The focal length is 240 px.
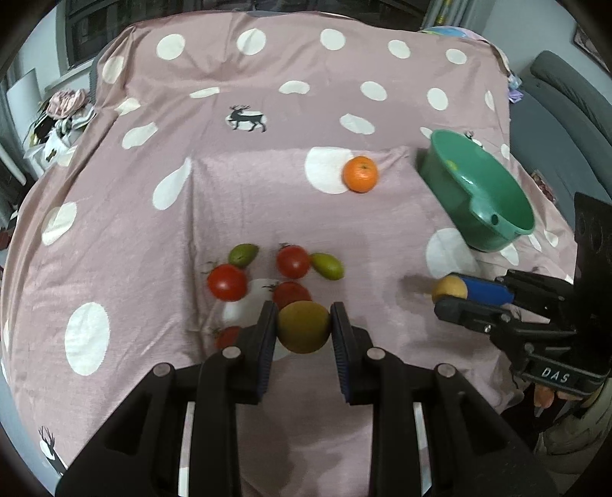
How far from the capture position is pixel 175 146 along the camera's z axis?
272mm

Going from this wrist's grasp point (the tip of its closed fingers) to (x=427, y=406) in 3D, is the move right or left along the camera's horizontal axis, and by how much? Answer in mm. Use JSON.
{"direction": "right", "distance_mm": 42}

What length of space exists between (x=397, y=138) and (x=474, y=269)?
0.982ft

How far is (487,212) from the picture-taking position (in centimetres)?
19.5

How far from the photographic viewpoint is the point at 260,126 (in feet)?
1.08

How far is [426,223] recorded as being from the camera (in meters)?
0.24

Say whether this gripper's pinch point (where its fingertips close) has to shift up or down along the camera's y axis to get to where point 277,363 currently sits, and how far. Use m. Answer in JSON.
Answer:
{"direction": "down", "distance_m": 0.051}

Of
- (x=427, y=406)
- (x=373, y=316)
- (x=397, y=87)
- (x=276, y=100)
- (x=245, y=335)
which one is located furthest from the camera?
(x=397, y=87)

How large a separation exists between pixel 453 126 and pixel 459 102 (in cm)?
9.0

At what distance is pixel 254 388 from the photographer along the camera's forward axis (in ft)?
0.21

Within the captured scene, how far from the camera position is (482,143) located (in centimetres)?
49.1

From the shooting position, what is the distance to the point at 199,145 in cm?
26.7

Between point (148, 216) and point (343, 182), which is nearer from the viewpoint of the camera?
point (148, 216)

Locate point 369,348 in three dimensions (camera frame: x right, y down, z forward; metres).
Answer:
(0.025, 0.038, 0.084)

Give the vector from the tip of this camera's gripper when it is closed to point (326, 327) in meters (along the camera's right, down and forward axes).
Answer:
(0.010, 0.003, -0.021)

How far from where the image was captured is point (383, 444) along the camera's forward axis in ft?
0.13

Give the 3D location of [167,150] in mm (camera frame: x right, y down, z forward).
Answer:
(-195, -140, 266)

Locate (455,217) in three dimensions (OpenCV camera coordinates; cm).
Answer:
(17.9, -3.9, 24.1)

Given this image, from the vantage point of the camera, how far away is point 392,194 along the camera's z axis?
274mm

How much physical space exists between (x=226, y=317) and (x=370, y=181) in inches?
8.38

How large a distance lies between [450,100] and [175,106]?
69.1 centimetres

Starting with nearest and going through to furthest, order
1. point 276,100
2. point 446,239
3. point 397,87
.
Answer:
1. point 446,239
2. point 276,100
3. point 397,87

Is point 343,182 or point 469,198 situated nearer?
point 469,198

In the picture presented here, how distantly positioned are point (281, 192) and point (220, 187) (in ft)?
0.22

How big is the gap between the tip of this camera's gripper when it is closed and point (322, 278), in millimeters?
81

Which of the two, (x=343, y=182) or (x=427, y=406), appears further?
(x=343, y=182)

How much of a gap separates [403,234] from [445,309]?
0.13m
